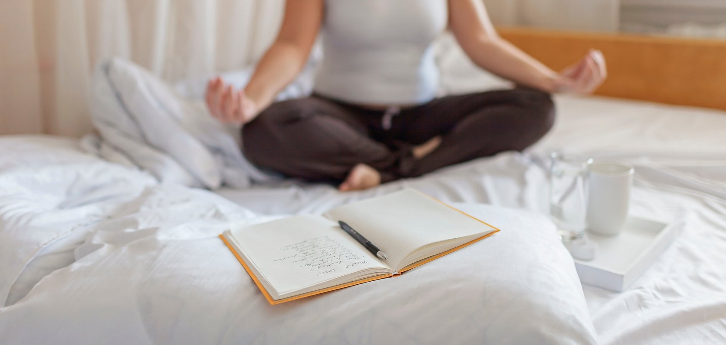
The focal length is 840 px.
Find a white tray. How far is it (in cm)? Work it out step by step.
Position in the image: (625, 254)
Opposite edges: (581, 282), (671, 226)
Size in the image = √((671 − 581)² + (282 − 226)²) = 106 px
True size ≈ 13.0 cm
Depth = focal length × true size ÷ size in the image = 840 × 13.0 ÷ 106 = 103.0 cm
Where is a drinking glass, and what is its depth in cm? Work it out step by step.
Position in the image: (568, 194)
Opposite edges: (568, 154), (570, 240)
Size in the image = √((570 − 568)² + (240 − 154)²) = 86 px
True size ≈ 11.0 cm
Depth = focal length × true size ÷ size in the image = 840 × 11.0 ÷ 86 = 107.4 cm
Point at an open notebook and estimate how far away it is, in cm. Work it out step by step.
Position in the image: (340, 254)
Opposite edges: (241, 263), (494, 228)
Size in the image = √((494 − 241)² + (263 − 228)²) = 255 px
True size ≈ 28.0 cm
Depth = focal length × true size ÷ size in the image = 840 × 28.0 ÷ 255 = 92.2 cm
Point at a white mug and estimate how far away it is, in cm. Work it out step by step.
Position in the image: (608, 196)
Opposite edges: (604, 234), (612, 161)
Size in the image = √((612 − 604)² + (234 − 161)²) = 73 px
True size ≈ 9.5 cm
Depth = focal length × true size ÷ size in the image = 840 × 9.5 ÷ 73 = 109.3 cm
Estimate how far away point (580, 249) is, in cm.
101.5
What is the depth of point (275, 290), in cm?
84.3
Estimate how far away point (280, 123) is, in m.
1.38
